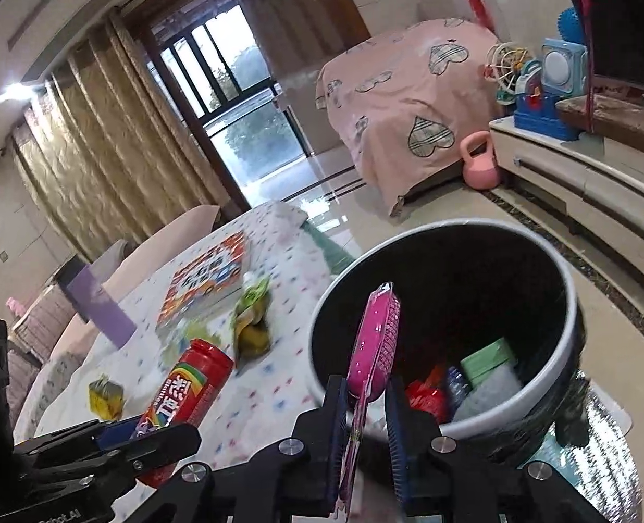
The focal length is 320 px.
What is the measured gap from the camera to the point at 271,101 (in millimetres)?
3309

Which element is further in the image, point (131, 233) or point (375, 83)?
point (131, 233)

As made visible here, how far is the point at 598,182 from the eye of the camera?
0.58m

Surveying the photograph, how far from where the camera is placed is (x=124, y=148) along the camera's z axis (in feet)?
6.44

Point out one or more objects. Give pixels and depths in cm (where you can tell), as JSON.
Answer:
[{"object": "yellow packet", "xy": [105, 395], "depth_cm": 32.5}, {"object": "pink snack packet", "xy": [375, 340], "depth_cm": 11.6}, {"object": "TV cabinet", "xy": [641, 221]}, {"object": "purple box", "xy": [100, 304], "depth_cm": 48.3}, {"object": "bin", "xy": [571, 309], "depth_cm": 14.0}]

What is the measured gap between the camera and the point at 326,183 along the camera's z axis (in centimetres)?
245.6

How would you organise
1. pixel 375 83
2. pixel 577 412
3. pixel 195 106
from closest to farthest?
pixel 577 412
pixel 375 83
pixel 195 106

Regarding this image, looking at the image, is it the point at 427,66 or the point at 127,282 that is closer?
the point at 427,66

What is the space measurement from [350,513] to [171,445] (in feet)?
0.35

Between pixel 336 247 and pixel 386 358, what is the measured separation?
675 millimetres

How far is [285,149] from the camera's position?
3.58 metres

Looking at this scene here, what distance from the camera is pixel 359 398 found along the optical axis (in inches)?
4.12

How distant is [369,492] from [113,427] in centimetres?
15.8

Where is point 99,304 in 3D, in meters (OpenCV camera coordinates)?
(-0.412, 0.062, 0.480)

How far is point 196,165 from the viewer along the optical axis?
209.7cm

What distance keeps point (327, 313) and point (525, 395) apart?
0.17 meters

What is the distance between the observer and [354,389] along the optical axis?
10.7 centimetres

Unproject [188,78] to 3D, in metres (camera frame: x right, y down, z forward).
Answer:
(-1.606, -2.168, 3.079)
